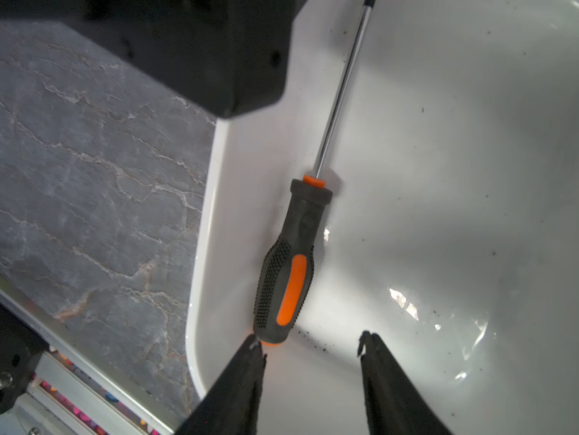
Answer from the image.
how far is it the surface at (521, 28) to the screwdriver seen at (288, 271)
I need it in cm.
18.6
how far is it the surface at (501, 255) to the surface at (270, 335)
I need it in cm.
14.6
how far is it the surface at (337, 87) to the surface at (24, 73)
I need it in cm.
25.6
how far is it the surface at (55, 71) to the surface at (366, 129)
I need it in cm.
24.8
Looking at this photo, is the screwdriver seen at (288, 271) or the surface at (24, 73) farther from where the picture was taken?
surface at (24, 73)
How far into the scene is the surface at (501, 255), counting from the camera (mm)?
138
